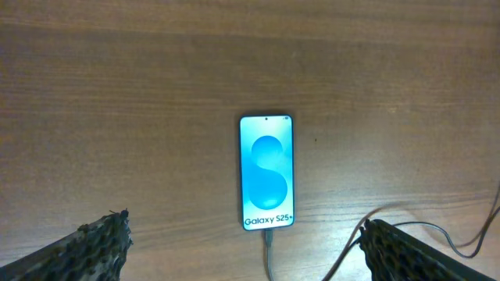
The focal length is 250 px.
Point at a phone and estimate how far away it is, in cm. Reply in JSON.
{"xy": [266, 131], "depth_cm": 34.2}
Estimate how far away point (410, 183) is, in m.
0.413
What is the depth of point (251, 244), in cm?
36.0
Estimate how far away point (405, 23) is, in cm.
38.9
